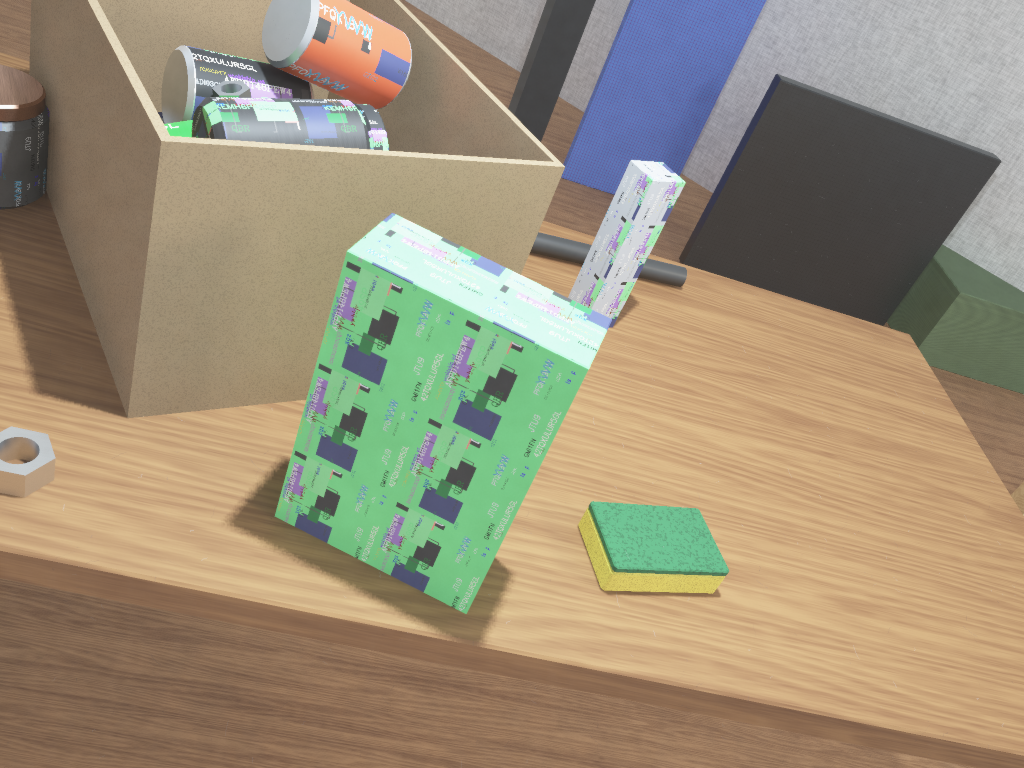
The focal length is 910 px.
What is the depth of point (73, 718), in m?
1.405
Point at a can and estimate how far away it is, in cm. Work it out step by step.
Pixel: (338, 49)
Edges: (266, 14), (407, 76)
Size in the image = sqrt((407 - 266)^2 + (76 - 14)^2) = 154 px
Physical size: about 12.5 cm
Depth = focal length * physical size / size in the image = 910 * 12.5 / 154 = 73.9 cm
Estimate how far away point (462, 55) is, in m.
4.372
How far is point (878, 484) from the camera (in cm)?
92.4
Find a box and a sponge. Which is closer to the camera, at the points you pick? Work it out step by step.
Box: at (626, 237), depth: about 89.2 cm
Sponge: at (651, 548), depth: about 69.2 cm
Comparison: 69.2 < 89.2
Closer to the camera: sponge
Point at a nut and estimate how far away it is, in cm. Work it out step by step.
Pixel: (30, 471)
Edges: (27, 495), (28, 430)
Size in the image = sqrt((28 - 27)^2 + (495 - 430)^2) = 65 px
Physical size: about 4.3 cm
Depth = focal length * physical size / size in the image = 910 * 4.3 / 65 = 60.2 cm
